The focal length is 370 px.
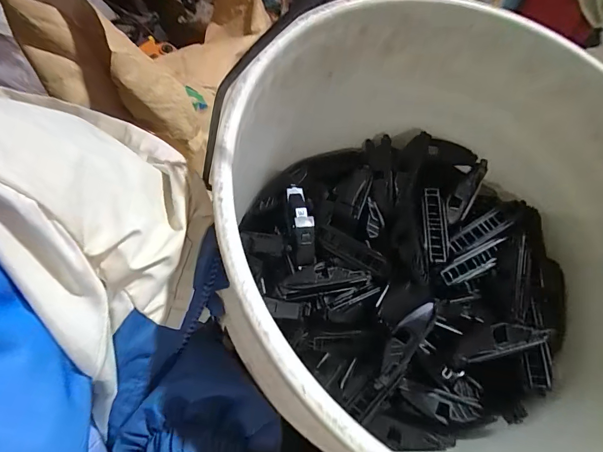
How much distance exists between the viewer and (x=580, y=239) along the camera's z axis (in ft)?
1.03

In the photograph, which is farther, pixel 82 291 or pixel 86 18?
pixel 86 18

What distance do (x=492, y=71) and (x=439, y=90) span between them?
0.132ft

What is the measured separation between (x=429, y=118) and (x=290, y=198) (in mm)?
144

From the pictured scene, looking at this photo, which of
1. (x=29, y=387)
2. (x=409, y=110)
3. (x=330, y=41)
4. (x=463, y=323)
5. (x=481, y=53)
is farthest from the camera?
(x=409, y=110)

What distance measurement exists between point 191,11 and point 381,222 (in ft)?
3.21

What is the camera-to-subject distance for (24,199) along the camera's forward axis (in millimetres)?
118

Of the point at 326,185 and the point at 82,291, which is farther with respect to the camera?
the point at 326,185

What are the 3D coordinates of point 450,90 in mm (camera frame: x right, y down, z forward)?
(122, -111, 306)

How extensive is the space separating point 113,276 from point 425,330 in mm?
225

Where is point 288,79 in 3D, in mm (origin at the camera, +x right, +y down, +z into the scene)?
(-8, -90, 229)

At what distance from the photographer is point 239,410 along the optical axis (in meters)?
0.19

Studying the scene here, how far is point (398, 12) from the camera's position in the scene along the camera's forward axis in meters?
0.24

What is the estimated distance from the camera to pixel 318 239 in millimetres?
332

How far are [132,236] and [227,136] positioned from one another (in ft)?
0.19

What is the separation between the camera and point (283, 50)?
0.20 m

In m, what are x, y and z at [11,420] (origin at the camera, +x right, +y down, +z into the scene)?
(-0.095, 0.064, 0.123)

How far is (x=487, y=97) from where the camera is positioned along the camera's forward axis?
305mm

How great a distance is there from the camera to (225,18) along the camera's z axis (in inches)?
37.18

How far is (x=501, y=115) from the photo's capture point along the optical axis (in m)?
0.32

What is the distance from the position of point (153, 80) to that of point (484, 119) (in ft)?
1.20

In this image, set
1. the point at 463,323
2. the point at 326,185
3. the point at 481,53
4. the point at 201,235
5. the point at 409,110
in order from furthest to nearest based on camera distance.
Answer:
the point at 326,185 → the point at 409,110 → the point at 463,323 → the point at 481,53 → the point at 201,235

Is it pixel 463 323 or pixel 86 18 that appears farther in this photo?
pixel 86 18
